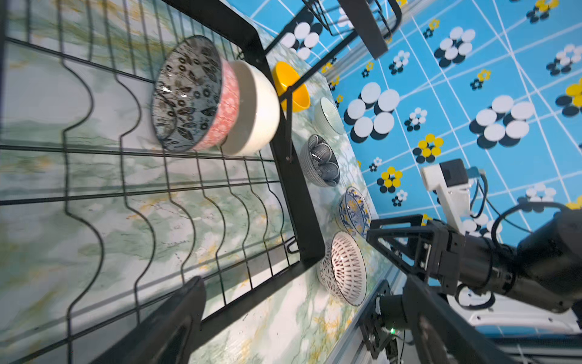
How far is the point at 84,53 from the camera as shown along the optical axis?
0.691ft

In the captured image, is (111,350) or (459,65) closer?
(111,350)

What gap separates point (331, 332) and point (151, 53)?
0.487 metres

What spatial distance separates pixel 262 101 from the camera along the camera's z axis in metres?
0.239

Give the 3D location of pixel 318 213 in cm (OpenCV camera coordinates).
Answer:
(4.2, 8.8, 46.5)

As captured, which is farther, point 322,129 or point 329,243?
point 322,129

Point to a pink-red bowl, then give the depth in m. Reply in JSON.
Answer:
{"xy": [225, 107], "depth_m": 0.199}

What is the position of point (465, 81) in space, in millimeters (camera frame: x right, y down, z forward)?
(513, -263, 636)

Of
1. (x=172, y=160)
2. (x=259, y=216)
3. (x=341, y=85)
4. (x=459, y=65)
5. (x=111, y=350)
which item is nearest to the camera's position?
(x=111, y=350)

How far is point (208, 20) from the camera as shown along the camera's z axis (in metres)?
0.356

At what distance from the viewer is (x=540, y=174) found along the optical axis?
0.538 m

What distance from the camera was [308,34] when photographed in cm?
68.0

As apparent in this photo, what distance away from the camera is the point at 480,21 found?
0.616 metres

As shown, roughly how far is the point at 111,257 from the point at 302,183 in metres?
0.236

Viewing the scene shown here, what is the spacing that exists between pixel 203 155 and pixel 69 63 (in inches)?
5.70

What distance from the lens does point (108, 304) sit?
6.46 inches

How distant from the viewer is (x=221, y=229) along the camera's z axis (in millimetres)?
261

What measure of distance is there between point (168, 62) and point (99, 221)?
171 mm
